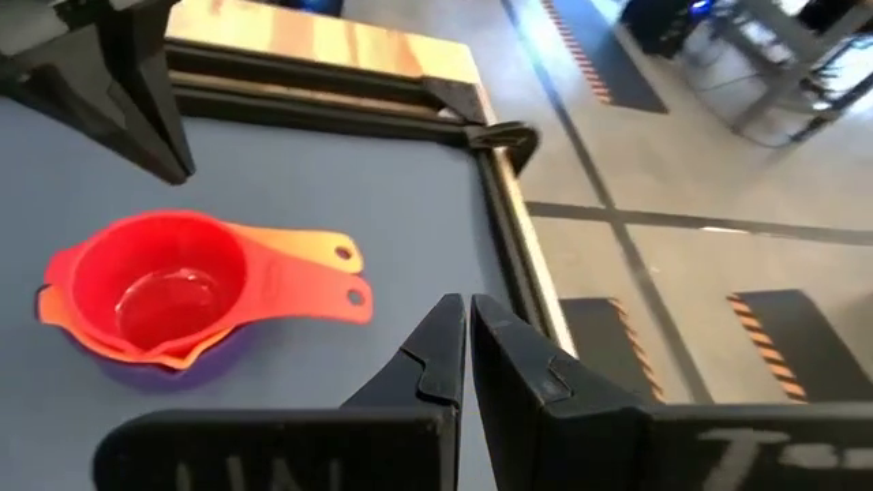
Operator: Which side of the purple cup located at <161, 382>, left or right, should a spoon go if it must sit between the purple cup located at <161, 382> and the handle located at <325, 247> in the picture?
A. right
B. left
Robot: A
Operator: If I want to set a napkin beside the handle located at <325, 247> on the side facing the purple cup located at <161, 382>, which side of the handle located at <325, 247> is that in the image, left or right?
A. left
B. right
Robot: A
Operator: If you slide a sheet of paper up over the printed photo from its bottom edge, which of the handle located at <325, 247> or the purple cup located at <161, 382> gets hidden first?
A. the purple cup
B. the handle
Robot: A
